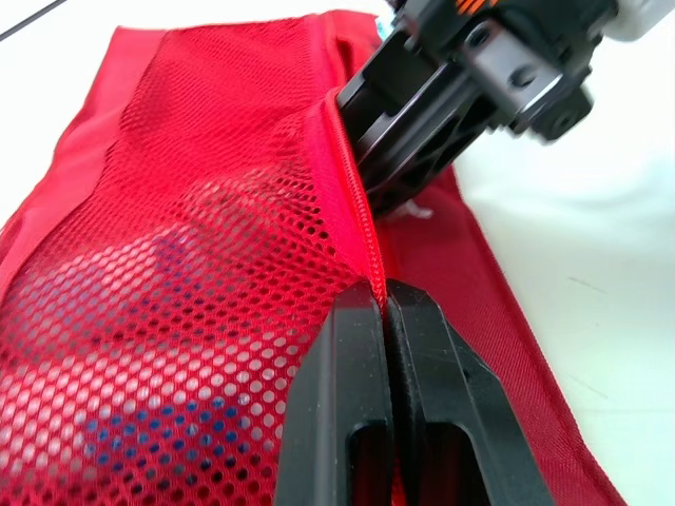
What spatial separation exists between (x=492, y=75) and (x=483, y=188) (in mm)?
68

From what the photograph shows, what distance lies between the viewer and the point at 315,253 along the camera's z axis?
0.117 m

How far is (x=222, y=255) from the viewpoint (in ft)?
0.404

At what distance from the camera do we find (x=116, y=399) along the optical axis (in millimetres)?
103

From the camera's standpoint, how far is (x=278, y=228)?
12.4cm

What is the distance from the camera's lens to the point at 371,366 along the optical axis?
6.3 cm

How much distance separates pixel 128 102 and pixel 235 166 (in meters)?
0.091

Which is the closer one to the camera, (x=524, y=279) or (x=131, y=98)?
(x=524, y=279)

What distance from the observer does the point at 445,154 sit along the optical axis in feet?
0.435

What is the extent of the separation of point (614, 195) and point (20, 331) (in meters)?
0.207

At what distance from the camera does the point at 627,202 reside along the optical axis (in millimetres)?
152

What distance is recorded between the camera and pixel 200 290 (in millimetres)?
118

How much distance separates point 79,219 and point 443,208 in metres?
0.137

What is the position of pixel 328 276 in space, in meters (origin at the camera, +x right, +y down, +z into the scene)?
(-0.003, 0.006, 0.109)

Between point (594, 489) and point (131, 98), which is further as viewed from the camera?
point (131, 98)

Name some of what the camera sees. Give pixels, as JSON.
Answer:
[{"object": "mesh panel", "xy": [212, 264]}]

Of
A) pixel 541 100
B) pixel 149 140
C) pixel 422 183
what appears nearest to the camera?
pixel 541 100

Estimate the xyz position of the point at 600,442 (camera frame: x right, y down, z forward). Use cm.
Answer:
(7.2, 5.2, 11.2)
